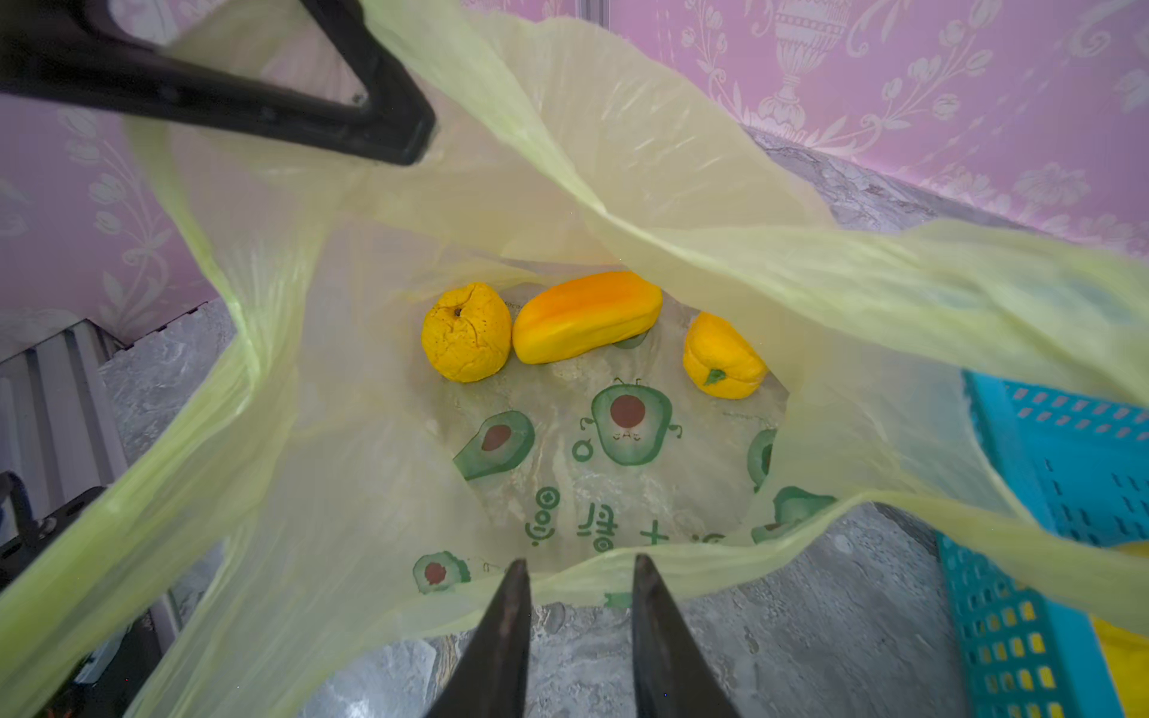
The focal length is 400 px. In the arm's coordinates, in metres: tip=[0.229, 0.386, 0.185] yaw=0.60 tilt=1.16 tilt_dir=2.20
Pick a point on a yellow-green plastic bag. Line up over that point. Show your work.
Yellow-green plastic bag: at (871, 337)
Spot straight below the gripper: (592, 651)
Gap right in the picture ≈ 0.061 m
Gap up in the picture ≈ 0.030 m
Picture right, in the arm's axes = (cos(yaw), sin(yaw)) = (cos(0.60), sin(0.60)) = (0.825, 0.565)
Picture up, in the arm's axes = (-sin(yaw), cos(yaw)) = (-0.565, 0.825)
Move = gap right × picture right + gap up × picture up = 0.061 × (0.825, 0.565) + 0.030 × (-0.565, 0.825) = (0.033, 0.059) m
Target = tip + move = (0.229, 0.386) + (0.033, 0.059) = (0.262, 0.445) m
Length of the move = √(0.033² + 0.059²) = 0.068 m
Already lined up (within 0.02 m)? 0.068 ≥ 0.02, so no
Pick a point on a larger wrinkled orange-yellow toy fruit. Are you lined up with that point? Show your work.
Larger wrinkled orange-yellow toy fruit: at (468, 320)
Spot straight below the gripper: (592, 651)
Gap right in the picture ≈ -0.082 m
Gap up in the picture ≈ 0.180 m
Picture right, in the arm's axes = (cos(yaw), sin(yaw)) = (cos(0.60), sin(0.60)) = (0.825, 0.565)
Picture up, in the arm's axes = (-sin(yaw), cos(yaw)) = (-0.565, 0.825)
Move = gap right × picture right + gap up × picture up = -0.082 × (0.825, 0.565) + 0.180 × (-0.565, 0.825) = (-0.169, 0.102) m
Target = tip + move = (0.229, 0.386) + (-0.169, 0.102) = (0.060, 0.488) m
Length of the move = √((-0.169)² + 0.102²) = 0.197 m
Lined up (within 0.02 m)? 0.197 ≥ 0.02, so no
